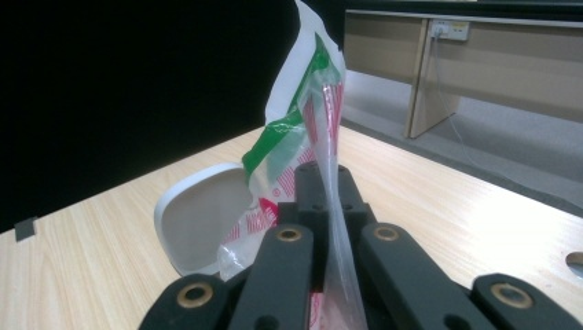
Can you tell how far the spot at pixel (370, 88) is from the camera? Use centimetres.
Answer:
Looks like 258.5 centimetres.
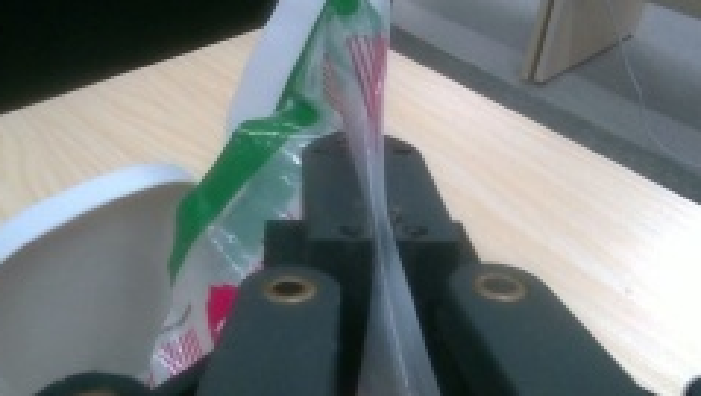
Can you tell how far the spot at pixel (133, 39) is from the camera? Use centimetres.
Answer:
Looks like 97.4 centimetres.
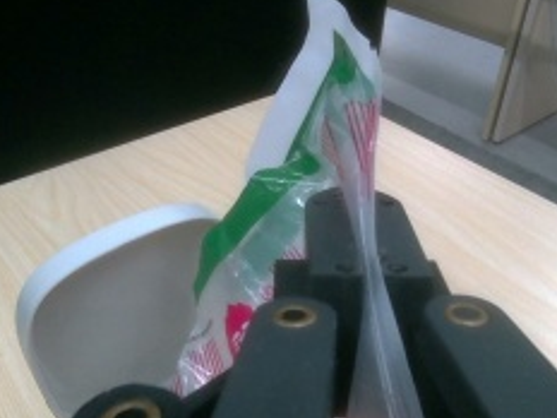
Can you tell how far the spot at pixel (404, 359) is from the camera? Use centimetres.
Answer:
Looks like 7.3 centimetres.
